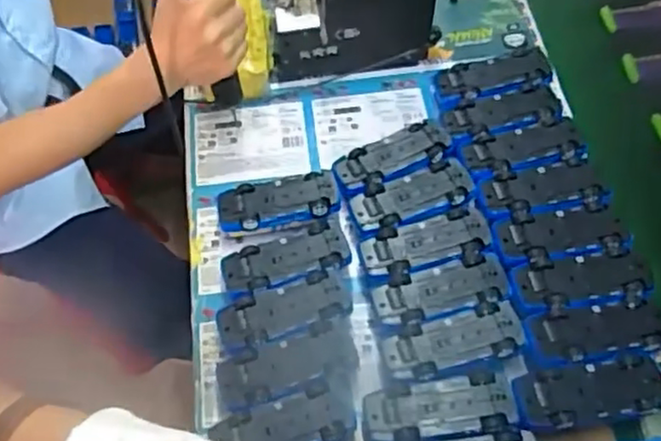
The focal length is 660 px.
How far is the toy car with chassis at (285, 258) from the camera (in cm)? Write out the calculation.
Edges: (222, 277), (346, 241)
True size ≈ 13.3 cm
Size in pixels = √((346 − 222)² + (277 − 241)²) = 129 px
Distance from the camera = focal length × true size ÷ size in pixels = 660 × 13.3 ÷ 129 = 68.0 cm
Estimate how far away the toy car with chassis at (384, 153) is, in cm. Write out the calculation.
Edges: (337, 182), (447, 134)
True size ≈ 13.2 cm
Size in pixels = √((447 − 337)² + (182 − 134)²) = 120 px
Distance from the camera = focal length × true size ÷ size in pixels = 660 × 13.2 ÷ 120 = 72.6 cm
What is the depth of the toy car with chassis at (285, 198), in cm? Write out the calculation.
Edges: (218, 213), (338, 193)
True size ≈ 13.1 cm
Size in pixels = √((338 − 218)² + (213 − 193)²) = 122 px
Distance from the camera = focal length × true size ÷ size in pixels = 660 × 13.1 ÷ 122 = 70.9 cm
